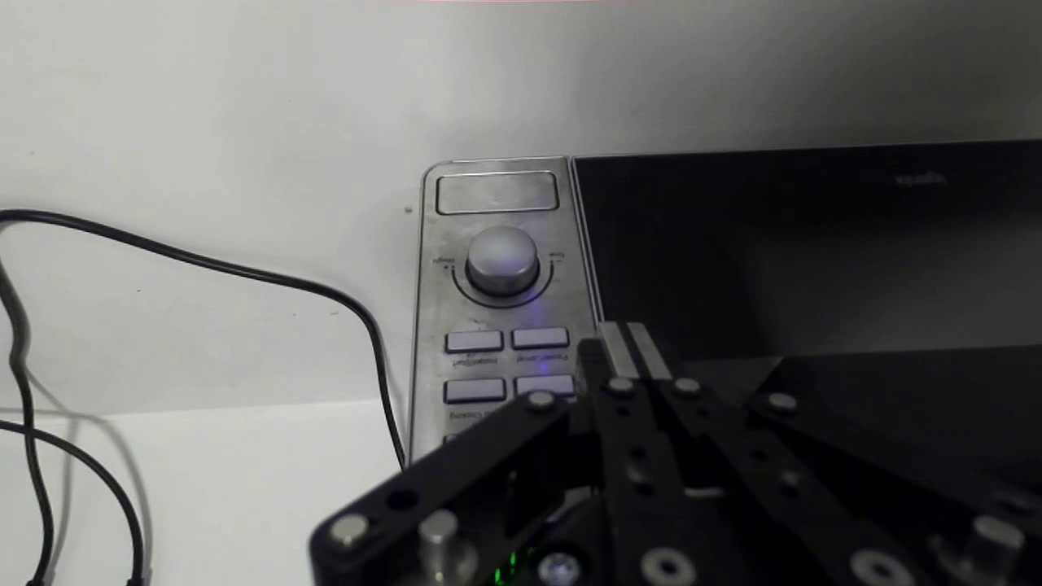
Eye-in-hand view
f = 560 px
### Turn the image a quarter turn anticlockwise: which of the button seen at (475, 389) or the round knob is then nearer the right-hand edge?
The button.

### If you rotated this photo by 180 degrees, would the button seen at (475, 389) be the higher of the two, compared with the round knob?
Yes.

